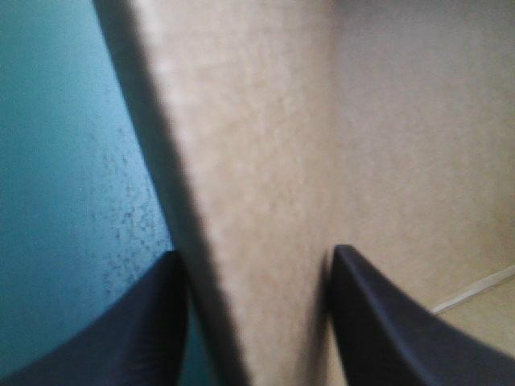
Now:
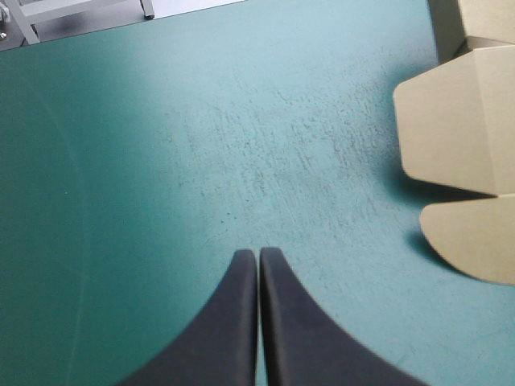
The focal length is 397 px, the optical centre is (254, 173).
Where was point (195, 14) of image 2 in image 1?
out of view
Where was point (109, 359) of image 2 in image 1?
out of view
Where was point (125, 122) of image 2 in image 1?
out of view
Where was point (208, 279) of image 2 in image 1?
out of view
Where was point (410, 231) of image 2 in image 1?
out of view
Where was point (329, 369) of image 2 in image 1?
on the gripper
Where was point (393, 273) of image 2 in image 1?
out of view
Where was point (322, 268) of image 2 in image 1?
out of view
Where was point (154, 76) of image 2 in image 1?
out of view
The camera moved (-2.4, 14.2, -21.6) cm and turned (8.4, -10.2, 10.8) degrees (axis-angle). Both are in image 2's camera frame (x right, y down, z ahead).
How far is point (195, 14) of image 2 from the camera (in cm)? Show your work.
Same point in image 1: out of view, so can't triangulate
Depth: about 73.1 cm
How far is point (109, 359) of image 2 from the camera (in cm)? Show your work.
Same point in image 1: out of view, so can't triangulate
Depth: about 40.7 cm
